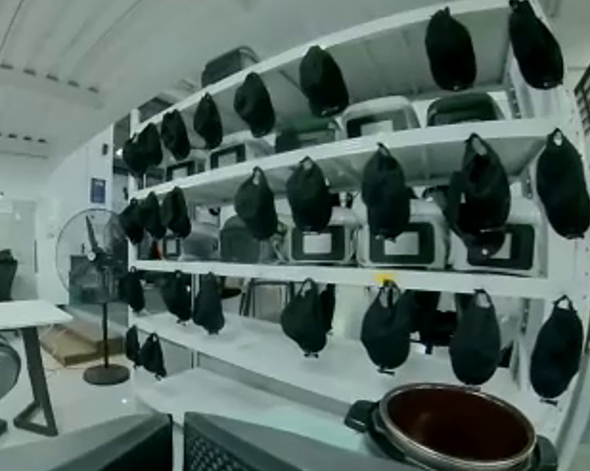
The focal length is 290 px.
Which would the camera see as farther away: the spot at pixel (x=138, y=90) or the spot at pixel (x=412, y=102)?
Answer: spot at pixel (x=138, y=90)
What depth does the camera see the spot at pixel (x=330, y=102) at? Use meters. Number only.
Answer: 1.02
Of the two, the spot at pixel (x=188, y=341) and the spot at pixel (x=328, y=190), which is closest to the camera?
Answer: spot at pixel (x=328, y=190)
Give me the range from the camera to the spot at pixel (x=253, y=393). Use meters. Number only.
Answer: 1.70
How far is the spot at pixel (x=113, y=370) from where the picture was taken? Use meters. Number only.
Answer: 1.94
